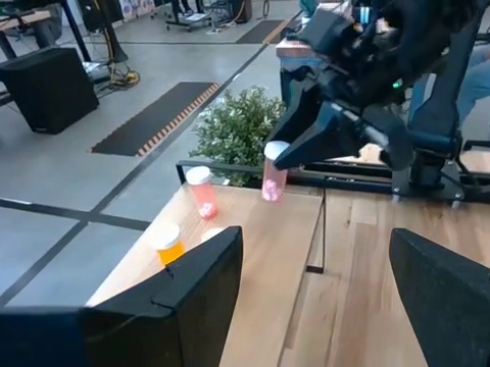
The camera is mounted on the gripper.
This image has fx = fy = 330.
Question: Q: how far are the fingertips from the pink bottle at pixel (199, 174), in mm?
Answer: 293 millimeters

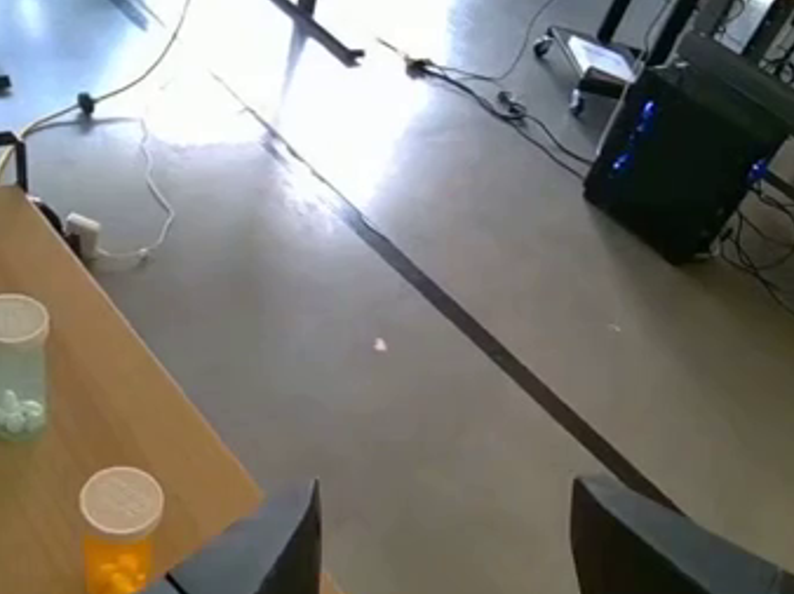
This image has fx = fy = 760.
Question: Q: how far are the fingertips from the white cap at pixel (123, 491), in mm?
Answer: 174 millimeters

